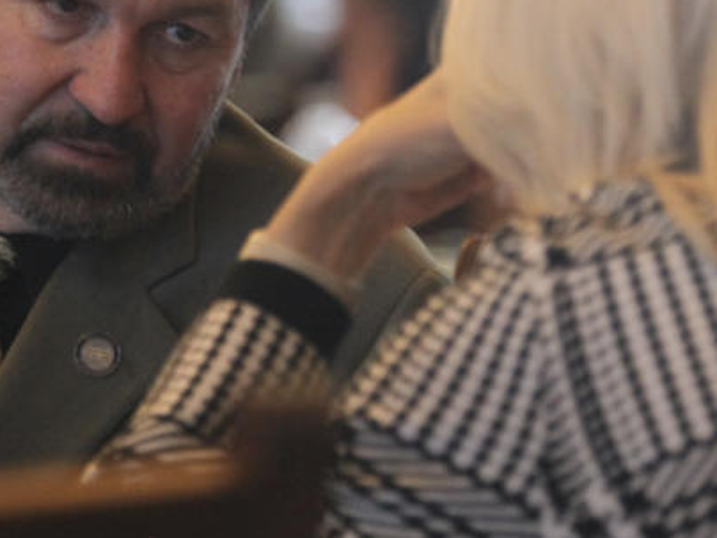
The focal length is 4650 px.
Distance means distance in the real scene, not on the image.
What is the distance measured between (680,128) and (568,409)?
29cm

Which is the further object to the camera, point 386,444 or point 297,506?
point 386,444

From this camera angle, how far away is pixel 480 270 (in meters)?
2.90

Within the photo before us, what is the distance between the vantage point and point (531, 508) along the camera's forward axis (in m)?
2.87

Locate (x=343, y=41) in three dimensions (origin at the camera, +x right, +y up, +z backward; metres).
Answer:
(-0.04, 0.59, -12.06)

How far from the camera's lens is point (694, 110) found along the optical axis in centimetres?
305

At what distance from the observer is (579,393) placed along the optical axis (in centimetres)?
282

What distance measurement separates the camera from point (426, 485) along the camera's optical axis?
9.44 feet

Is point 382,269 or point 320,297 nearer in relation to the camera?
point 320,297

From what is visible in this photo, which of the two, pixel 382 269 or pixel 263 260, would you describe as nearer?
pixel 263 260

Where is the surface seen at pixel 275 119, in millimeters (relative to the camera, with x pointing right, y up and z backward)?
(-199, 360, -11229)

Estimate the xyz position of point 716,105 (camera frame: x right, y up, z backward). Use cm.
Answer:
(23, 10, -298)

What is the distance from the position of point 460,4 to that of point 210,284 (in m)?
1.06

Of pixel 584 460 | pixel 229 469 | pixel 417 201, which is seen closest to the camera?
pixel 229 469

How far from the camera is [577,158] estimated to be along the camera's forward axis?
3.05m

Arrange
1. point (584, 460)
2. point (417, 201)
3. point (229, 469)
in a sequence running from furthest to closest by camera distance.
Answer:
point (417, 201) → point (584, 460) → point (229, 469)

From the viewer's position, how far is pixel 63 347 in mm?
4016

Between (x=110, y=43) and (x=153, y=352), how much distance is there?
274mm

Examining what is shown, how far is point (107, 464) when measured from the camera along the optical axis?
10.9 ft

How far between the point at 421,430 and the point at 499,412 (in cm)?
5

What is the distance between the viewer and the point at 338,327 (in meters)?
3.31

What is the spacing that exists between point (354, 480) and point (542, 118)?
12.0 inches

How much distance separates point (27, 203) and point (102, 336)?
0.15m
